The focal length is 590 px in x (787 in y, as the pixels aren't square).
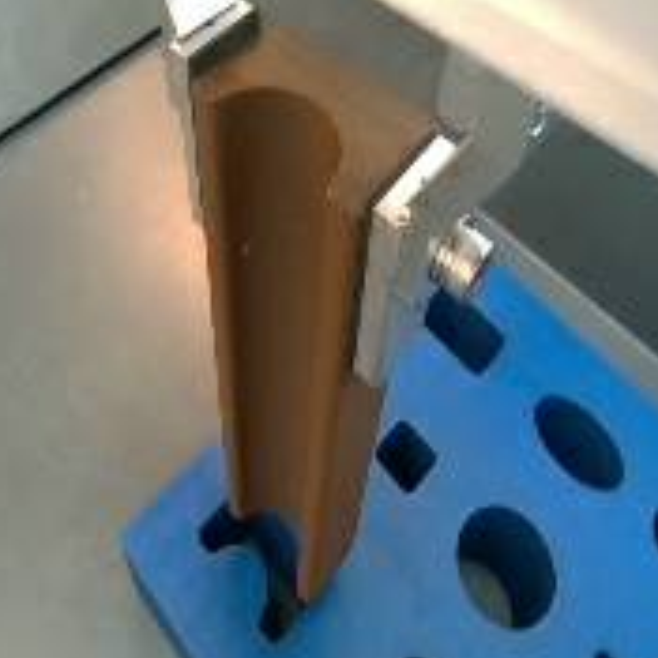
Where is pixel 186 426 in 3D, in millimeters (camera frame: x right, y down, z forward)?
(-82, 42, 328)

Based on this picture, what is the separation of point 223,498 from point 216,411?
0.08 metres

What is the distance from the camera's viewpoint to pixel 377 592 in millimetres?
246

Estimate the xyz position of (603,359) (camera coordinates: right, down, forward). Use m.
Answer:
(0.141, 0.012, 0.319)

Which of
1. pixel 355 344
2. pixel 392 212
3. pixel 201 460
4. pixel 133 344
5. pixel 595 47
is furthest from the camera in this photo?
pixel 133 344

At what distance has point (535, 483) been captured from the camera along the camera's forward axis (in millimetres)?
280

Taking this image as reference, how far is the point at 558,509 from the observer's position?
275mm

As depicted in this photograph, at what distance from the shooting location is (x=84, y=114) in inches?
17.39

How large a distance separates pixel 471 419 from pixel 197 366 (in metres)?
0.16

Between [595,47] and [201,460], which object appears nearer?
[595,47]

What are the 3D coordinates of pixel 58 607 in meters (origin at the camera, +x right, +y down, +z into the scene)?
(-0.134, 0.104, 0.272)

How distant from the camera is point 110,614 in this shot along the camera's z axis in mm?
274

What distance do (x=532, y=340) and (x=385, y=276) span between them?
226 mm

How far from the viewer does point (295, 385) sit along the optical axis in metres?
0.17

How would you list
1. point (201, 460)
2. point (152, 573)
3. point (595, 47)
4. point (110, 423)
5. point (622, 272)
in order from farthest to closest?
point (622, 272) > point (110, 423) > point (201, 460) > point (152, 573) > point (595, 47)

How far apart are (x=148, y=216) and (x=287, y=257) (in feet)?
0.92

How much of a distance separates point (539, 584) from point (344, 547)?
0.12 metres

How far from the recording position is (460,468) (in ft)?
0.92

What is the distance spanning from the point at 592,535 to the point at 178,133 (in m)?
0.34

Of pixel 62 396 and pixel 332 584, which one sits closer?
pixel 332 584

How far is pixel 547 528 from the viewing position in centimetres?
26.9

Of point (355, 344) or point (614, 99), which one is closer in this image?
point (614, 99)

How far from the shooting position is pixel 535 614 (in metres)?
0.27
